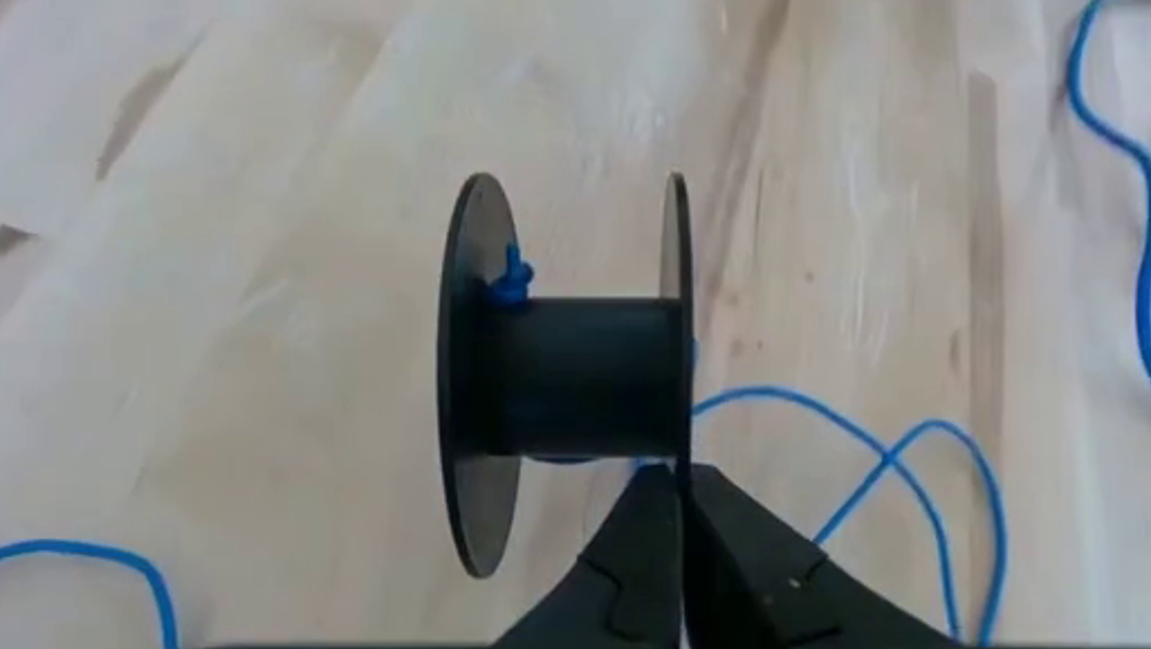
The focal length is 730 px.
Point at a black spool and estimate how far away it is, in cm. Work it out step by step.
Pixel: (564, 371)
Edge pixels: (438, 375), (692, 375)
Apparent size = 692 - 438 = 254 px
Real size: about 3.4 cm
Distance from the camera = focal length * real size / apparent size = 730 * 3.4 / 254 = 9.8 cm
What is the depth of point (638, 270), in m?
0.22
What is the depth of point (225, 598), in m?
0.16
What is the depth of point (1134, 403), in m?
0.27
